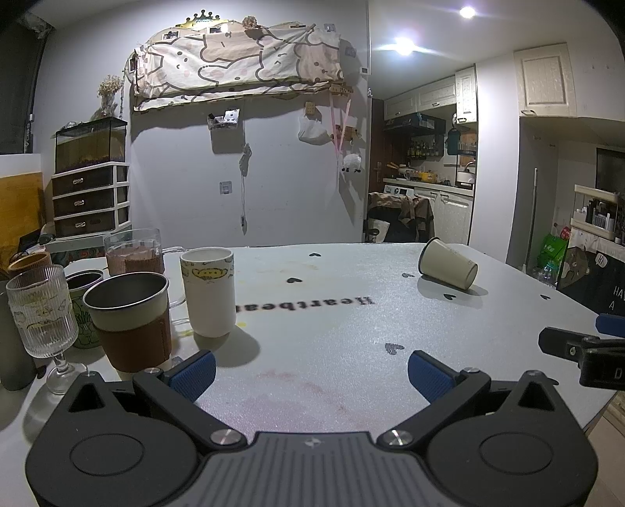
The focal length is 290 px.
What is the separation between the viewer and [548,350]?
151mm

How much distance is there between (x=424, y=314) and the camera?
0.424 m

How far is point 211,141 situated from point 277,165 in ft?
1.082

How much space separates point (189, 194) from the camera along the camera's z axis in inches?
47.61

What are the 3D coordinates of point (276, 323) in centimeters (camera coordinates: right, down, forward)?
(-4.8, 5.2, 39.2)

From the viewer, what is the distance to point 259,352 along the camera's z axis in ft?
1.071

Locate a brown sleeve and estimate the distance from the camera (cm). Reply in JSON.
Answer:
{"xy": [135, 344], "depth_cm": 20.8}

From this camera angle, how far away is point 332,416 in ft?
0.784

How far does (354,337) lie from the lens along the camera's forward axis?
1.192ft

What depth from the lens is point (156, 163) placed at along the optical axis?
1116 millimetres

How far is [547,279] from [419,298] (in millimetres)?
1565

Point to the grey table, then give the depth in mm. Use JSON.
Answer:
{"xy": [332, 312], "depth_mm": 427}

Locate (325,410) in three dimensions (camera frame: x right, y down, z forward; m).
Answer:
(0.013, 0.113, 0.247)

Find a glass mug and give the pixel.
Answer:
(135, 252)

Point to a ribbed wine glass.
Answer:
(43,312)

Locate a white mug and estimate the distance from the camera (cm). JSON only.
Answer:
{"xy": [209, 293], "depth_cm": 31.6}

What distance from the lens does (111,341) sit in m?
0.200

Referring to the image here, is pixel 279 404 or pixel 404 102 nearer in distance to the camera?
pixel 279 404

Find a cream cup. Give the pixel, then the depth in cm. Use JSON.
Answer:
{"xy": [448, 268], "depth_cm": 51.9}

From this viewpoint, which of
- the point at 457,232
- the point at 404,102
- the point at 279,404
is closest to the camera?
the point at 279,404

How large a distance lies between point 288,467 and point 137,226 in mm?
1446

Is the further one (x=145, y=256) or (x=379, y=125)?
(x=379, y=125)

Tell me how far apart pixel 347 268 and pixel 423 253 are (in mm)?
163
